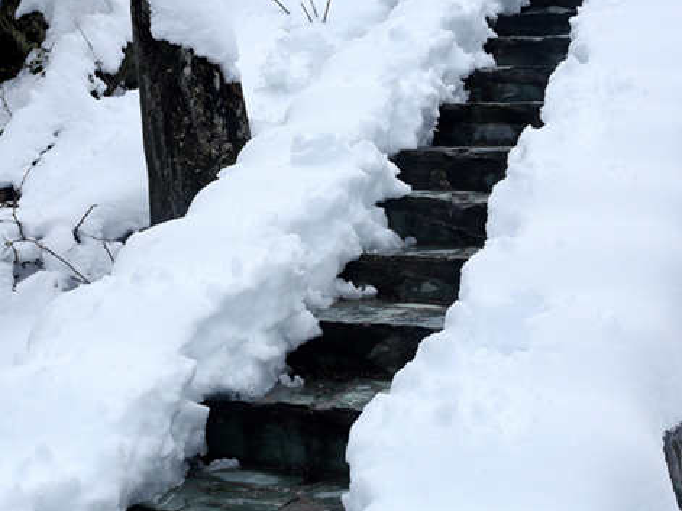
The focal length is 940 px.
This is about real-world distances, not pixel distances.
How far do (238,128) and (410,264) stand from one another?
1.25 meters

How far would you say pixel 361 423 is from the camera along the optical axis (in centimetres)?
230

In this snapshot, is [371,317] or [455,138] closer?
[371,317]

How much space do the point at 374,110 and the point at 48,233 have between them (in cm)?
187

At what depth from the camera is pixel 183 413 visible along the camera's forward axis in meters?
2.65

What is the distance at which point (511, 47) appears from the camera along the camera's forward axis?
500 cm

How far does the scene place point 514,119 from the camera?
4.26 metres

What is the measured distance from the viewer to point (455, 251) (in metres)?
3.39

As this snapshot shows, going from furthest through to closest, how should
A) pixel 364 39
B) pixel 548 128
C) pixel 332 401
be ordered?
1. pixel 364 39
2. pixel 548 128
3. pixel 332 401

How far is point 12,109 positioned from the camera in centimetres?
600

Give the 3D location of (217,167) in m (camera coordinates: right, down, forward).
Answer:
(-0.54, -0.39, 4.11)

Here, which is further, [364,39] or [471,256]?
[364,39]

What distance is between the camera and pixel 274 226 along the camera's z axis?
10.5 ft

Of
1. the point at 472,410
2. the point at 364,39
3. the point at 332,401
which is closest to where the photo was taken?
the point at 472,410

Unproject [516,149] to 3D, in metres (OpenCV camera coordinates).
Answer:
(0.62, -0.38, 3.42)

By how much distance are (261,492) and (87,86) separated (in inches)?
164

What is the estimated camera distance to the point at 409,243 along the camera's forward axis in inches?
141

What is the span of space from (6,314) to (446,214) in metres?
2.28

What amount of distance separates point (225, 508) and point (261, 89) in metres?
3.45

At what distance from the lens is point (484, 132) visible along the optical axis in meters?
4.27

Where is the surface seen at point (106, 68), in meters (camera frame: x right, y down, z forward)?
(-1.58, -1.26, 6.24)

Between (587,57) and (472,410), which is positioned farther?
(587,57)

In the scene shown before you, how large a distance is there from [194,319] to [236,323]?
0.15 meters
